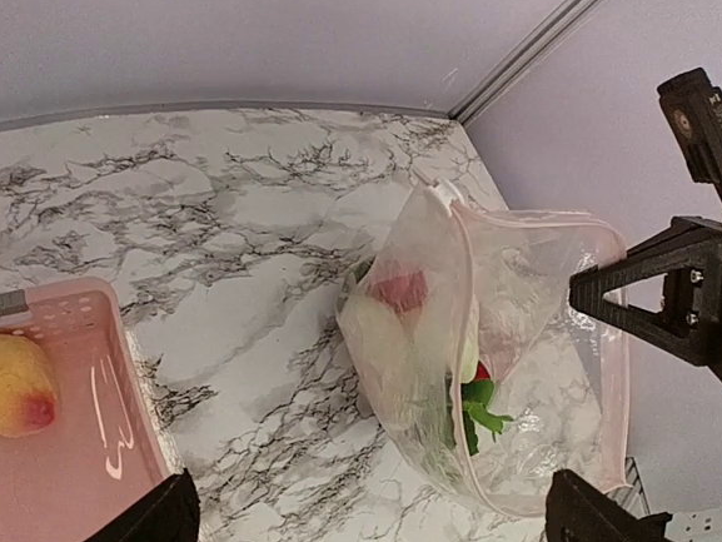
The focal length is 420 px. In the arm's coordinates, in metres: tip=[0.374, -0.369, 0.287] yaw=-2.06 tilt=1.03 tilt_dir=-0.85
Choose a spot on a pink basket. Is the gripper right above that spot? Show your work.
Pink basket: at (46, 490)
Spot straight below the gripper: (204, 487)
Error right in the image ≈ -0.130 m
Error up in the image ≈ -0.024 m
Image right, in the arm's axes = (cos(yaw), sin(yaw)) = (cos(-2.06), sin(-2.06)) = (-0.470, -0.883)
Image up, in the arm's axes = (-sin(yaw), cos(yaw)) = (0.883, -0.470)
Move = error right · image right + error up · image up = -0.130 · (-0.470, -0.883) + (-0.024) · (0.883, -0.470) = (0.040, 0.126) m
New position = tip + move = (0.374, -0.369) + (0.040, 0.126) = (0.414, -0.243) m
Length of the move = √(0.040² + 0.126²) = 0.132 m
Lined up (within 0.02 m)? 0.132 ≥ 0.02, so no
